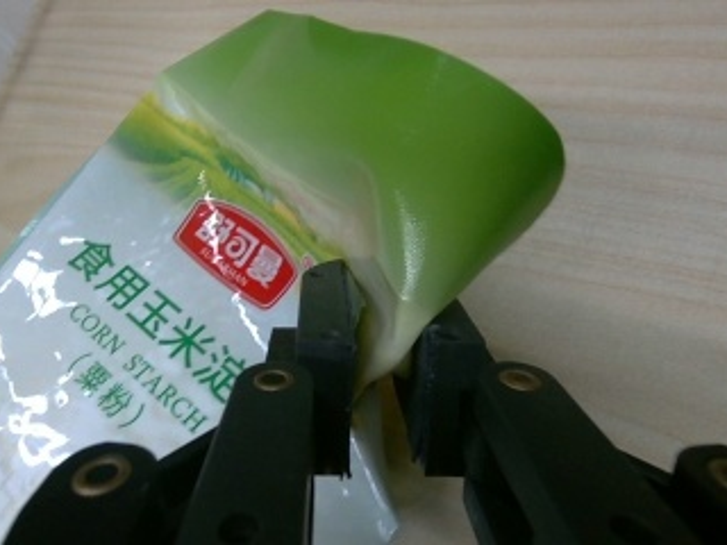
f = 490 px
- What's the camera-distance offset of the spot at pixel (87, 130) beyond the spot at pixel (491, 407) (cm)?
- ~11 centimeters
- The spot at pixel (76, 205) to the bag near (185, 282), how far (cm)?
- ~3 centimeters
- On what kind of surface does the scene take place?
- The scene takes place on a light-coloured surface with a wood-grain pattern.
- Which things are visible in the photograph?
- A corn starch packet, black gripper fingers and a wood-grain surface.
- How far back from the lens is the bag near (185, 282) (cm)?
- ~11 centimeters
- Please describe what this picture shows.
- The picture shows a black two-fingered gripper at the folded part of a green and white packet labelled as corn starch, which lies on a pale wood-grain surface.
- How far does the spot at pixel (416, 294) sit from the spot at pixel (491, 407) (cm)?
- ~2 centimeters
